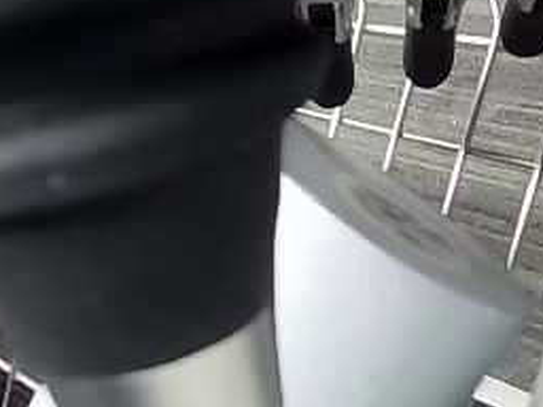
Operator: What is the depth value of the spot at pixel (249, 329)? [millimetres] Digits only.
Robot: 71
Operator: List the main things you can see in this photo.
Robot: There is a large black part with a pale metallic section below it, a white rounded object with a grey end, a light wire grid, some black-tipped pieces, and a grey textured surface.
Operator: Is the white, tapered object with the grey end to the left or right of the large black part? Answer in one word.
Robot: Right
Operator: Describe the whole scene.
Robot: A large black part with a pale, shiny section beneath it fills the left side of this close-up, slightly blurry view. Beside it is a smooth white object with a flat grey end, in front of a light-coloured wire grid. Black-tipped pieces show along the top edge, and a grey, streaky surface is visible through the wires.
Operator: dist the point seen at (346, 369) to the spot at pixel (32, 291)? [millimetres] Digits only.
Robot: 66
